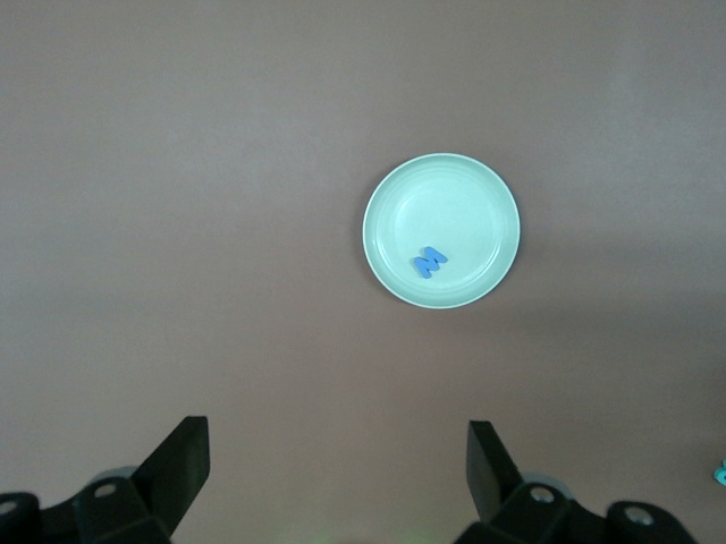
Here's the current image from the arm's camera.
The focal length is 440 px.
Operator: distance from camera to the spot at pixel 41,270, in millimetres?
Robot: Roughly 644 millimetres.
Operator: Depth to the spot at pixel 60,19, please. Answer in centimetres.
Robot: That's 57.6 centimetres.
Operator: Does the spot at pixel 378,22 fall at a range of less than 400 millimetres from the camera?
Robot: no
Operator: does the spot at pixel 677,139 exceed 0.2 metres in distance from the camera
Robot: yes
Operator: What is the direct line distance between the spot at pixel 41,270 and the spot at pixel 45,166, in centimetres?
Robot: My estimate is 15.2 centimetres.
